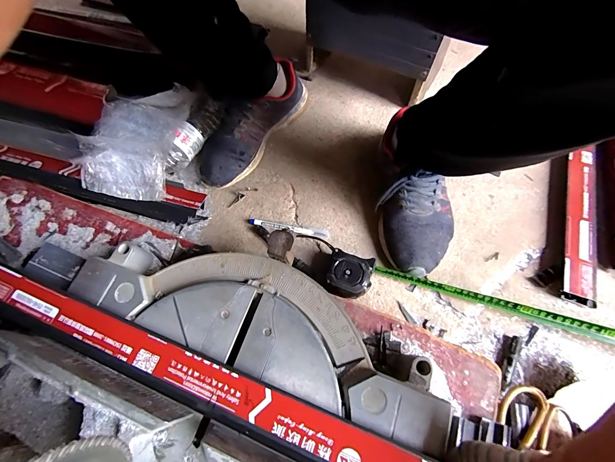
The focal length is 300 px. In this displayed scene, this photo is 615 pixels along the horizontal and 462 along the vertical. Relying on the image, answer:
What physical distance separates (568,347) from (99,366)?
61.4 cm

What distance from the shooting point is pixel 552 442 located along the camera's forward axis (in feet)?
1.314

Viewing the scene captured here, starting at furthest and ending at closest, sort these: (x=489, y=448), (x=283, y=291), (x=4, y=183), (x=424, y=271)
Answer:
(x=4, y=183)
(x=424, y=271)
(x=283, y=291)
(x=489, y=448)

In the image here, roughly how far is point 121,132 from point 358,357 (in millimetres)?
509

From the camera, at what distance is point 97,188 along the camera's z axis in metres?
0.492

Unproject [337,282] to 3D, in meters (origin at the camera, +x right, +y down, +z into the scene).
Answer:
(0.041, 0.074, 0.450)

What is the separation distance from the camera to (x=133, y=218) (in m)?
0.542

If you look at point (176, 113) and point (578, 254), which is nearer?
point (578, 254)

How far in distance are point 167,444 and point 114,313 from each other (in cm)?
16.2

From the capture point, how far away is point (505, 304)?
45.5 cm

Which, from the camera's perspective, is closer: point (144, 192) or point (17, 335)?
point (17, 335)

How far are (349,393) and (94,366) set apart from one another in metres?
0.285

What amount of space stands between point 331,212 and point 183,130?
1.019 ft

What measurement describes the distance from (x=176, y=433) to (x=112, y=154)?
402 millimetres

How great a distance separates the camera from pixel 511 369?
0.435m

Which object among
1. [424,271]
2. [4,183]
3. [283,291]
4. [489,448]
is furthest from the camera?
[4,183]

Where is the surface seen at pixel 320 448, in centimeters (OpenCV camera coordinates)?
(1.1, 21.0, 29.9)

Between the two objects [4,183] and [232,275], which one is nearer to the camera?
[232,275]

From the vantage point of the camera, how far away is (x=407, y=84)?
662 millimetres

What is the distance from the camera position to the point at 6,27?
24.5 cm

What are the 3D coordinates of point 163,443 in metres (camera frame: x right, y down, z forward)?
(-0.153, 0.224, 0.315)

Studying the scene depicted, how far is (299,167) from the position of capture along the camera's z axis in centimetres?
58.0

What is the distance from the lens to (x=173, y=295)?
0.371 meters
